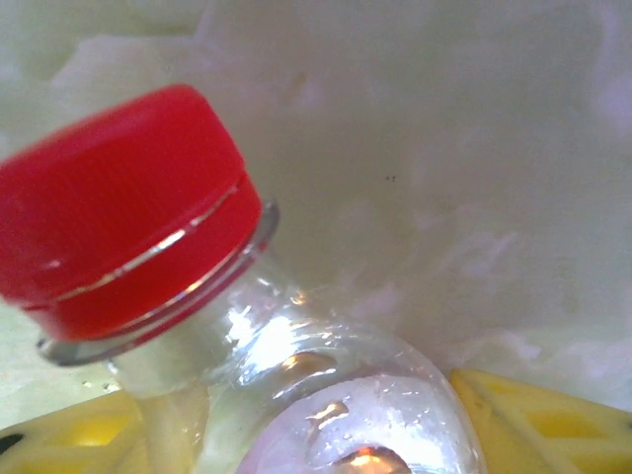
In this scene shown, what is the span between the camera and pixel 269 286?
0.285 feet

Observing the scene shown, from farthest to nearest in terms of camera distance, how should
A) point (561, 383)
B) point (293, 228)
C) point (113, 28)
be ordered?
1. point (561, 383)
2. point (293, 228)
3. point (113, 28)

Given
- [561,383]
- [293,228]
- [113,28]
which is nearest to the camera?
[113,28]

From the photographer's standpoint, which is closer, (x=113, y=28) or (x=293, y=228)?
(x=113, y=28)

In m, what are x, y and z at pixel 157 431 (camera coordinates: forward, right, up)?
(0.071, -0.030, -0.036)

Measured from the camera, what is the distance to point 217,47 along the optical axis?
0.217 feet

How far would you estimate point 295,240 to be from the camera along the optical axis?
0.085 metres

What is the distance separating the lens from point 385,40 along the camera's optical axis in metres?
0.068

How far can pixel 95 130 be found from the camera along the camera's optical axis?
6.4 cm

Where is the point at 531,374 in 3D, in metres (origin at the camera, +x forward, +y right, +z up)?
(0.114, 0.064, -0.041)

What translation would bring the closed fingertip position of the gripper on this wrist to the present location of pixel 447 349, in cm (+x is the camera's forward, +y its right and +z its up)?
(1.2, 3.4, 0.6)

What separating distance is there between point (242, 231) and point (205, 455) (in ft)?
0.157

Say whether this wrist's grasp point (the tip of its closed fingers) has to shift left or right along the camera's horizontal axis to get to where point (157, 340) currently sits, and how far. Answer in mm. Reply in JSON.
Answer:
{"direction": "left", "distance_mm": 35}

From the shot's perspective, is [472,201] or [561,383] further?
[561,383]

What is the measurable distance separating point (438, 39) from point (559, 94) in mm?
28

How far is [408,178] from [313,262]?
0.028 metres

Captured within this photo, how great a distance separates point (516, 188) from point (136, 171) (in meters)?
0.077

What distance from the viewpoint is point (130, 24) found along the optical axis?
6.3 cm

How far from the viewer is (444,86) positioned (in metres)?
0.073

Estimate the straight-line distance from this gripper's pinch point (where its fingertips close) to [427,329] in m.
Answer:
0.030

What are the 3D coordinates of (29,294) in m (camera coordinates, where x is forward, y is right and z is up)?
(0.065, -0.049, -0.010)

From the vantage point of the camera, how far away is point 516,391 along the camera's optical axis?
2.93 inches

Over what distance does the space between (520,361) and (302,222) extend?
78mm

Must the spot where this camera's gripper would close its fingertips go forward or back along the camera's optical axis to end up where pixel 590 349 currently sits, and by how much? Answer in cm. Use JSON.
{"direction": "forward", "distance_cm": 1.9}

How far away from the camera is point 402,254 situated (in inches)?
3.52

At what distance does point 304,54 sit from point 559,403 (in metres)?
0.078

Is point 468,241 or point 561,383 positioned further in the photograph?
point 561,383
